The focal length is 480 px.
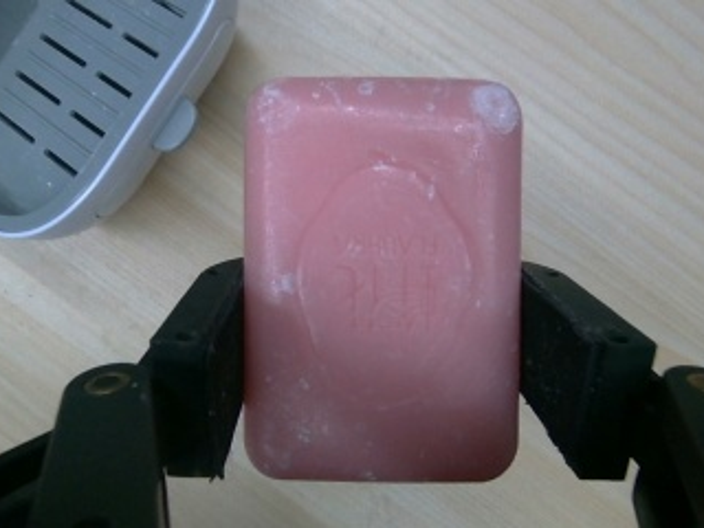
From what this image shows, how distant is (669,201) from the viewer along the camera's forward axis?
208 mm

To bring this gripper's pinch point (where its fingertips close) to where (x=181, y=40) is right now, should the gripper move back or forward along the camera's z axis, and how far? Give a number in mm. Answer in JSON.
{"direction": "forward", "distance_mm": 45}

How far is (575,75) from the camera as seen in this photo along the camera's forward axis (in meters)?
0.206

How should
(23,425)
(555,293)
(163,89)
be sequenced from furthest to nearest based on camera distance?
(23,425)
(163,89)
(555,293)

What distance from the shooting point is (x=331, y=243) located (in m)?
0.085

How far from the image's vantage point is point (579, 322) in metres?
0.075

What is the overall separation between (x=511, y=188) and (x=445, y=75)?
0.134m

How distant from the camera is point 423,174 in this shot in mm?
85

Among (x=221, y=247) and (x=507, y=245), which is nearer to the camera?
(x=507, y=245)

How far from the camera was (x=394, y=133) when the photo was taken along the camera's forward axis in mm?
85

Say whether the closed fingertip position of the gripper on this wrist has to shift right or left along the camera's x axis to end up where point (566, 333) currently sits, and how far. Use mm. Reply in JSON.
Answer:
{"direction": "right", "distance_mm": 29}

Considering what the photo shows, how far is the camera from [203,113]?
20.0 cm

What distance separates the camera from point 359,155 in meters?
0.085

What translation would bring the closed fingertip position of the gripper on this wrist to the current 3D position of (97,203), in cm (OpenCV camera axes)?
(-8.7, -2.6, 3.8)

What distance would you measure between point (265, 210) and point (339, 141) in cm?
1.8

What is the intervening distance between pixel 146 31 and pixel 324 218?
5.03 inches

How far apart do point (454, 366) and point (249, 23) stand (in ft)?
0.578

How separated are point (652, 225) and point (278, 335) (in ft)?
0.621

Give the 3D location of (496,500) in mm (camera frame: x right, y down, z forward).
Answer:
(62, 102, 208)

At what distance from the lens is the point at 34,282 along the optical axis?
19.9 cm

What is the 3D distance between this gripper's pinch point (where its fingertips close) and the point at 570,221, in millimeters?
131

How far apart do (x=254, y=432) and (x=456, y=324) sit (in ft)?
0.139

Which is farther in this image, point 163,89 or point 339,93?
point 163,89

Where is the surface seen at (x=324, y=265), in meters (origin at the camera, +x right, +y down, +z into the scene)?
(-0.005, 0.000, 0.086)

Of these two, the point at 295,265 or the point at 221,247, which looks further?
the point at 221,247

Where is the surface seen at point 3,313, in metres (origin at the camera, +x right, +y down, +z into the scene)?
(-0.149, 0.021, 0.198)

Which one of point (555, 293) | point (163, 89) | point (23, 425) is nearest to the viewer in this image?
point (555, 293)
